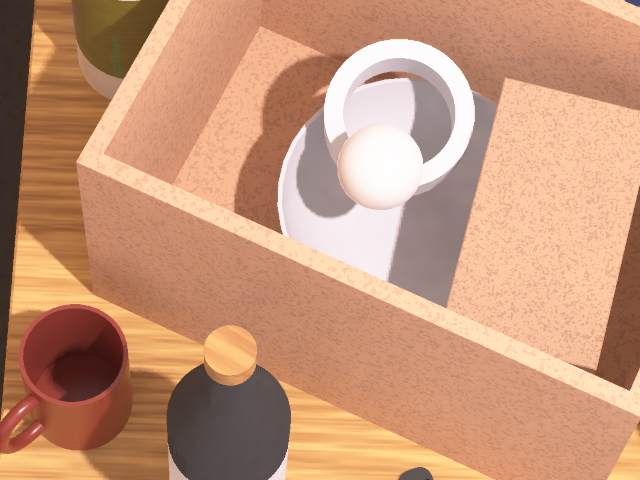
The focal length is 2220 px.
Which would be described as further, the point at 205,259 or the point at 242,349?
the point at 205,259

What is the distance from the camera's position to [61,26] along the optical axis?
1.663 m

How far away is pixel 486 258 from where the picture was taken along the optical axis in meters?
1.422

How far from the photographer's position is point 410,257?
5.140 ft

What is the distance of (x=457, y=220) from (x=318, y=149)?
0.374 ft

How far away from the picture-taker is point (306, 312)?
1423mm

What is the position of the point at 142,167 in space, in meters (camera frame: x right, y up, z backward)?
(-0.120, 0.049, -1.497)

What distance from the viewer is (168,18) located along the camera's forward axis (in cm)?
142.0

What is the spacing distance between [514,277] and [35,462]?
1.188 feet

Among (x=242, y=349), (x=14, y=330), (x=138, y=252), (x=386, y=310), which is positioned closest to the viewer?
(x=242, y=349)

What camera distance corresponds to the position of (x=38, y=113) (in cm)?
163.3

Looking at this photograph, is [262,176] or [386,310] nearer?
[386,310]

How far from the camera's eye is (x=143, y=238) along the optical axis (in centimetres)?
143.8

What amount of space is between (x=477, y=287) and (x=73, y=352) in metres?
0.307

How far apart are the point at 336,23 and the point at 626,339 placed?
0.309m

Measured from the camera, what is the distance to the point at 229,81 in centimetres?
164.6

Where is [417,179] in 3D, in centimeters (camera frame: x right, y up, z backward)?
(6.4, 3.9, -144.7)

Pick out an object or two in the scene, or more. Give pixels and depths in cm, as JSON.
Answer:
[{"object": "bottle", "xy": [228, 415], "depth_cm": 129.8}]
